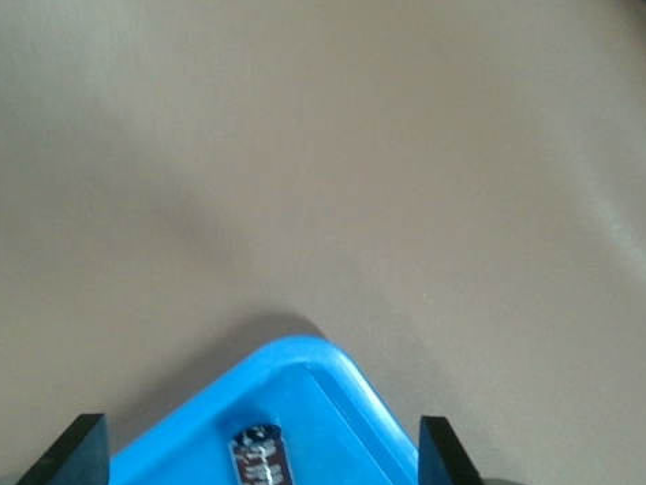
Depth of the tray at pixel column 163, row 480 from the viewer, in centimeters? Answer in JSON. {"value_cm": 29}
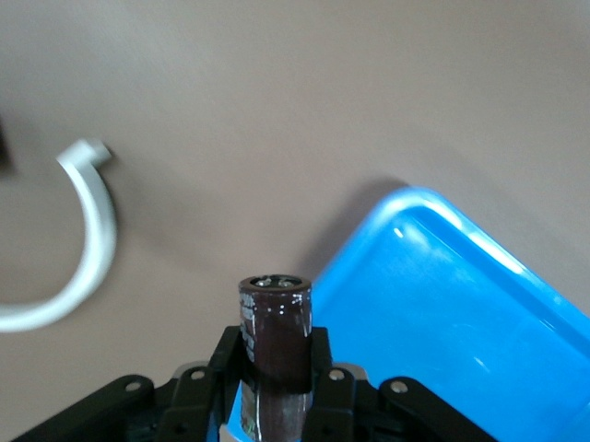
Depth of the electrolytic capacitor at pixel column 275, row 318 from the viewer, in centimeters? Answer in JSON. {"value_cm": 14}
